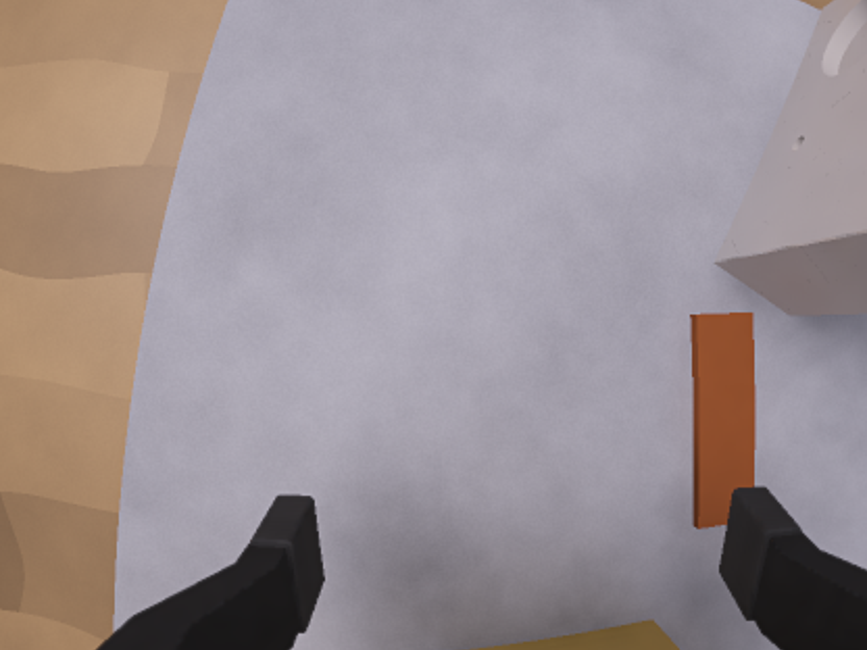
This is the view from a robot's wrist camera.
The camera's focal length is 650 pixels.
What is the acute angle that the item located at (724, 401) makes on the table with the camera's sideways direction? 87 deg
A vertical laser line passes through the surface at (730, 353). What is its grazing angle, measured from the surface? 90 deg
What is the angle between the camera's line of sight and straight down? 3 deg
